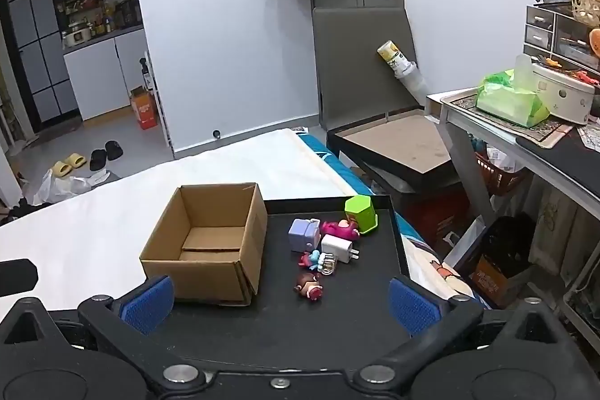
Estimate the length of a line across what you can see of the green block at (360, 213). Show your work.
Actual size ≈ 6.8 cm
Endpoints: (354, 196), (367, 232)
Size in pixels = √((367 - 354)² + (232 - 196)²) = 38 px
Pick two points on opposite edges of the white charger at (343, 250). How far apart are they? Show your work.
Actual size ≈ 6.6 cm
Endpoints: (321, 243), (358, 255)
Size in pixels = √((358 - 321)² + (255 - 243)²) = 39 px
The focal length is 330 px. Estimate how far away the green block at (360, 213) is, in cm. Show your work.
Distance from the camera = focal length × actual size / size in pixels = 330 × 6.8 / 38 = 59.1 cm
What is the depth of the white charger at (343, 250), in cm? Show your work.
Distance from the camera = focal length × actual size / size in pixels = 330 × 6.6 / 39 = 55.8 cm
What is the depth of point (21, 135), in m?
2.728
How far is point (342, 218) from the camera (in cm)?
62.9
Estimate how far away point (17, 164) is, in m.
2.334
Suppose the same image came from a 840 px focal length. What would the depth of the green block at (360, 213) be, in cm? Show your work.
Distance from the camera = focal length × actual size / size in pixels = 840 × 6.8 / 38 = 150.3 cm
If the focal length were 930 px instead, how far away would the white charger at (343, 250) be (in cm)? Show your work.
Distance from the camera = focal length × actual size / size in pixels = 930 × 6.6 / 39 = 157.4 cm
